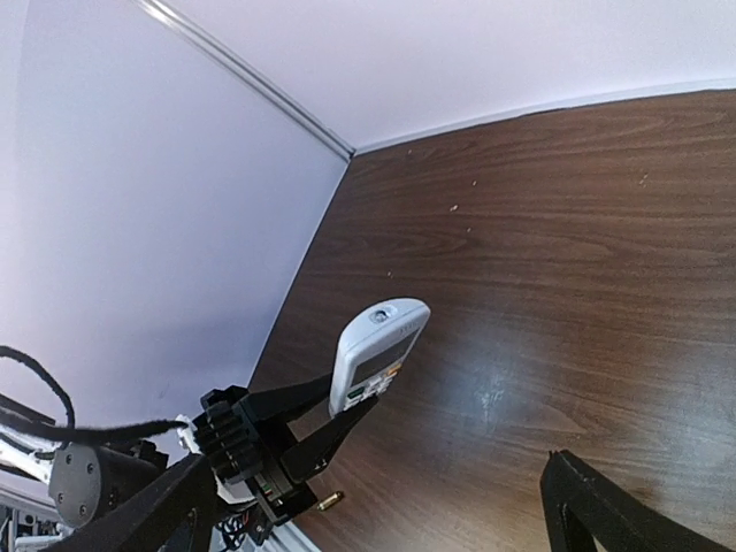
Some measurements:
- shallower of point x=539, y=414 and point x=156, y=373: point x=539, y=414
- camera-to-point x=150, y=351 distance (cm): 66.6
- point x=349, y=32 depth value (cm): 58.3
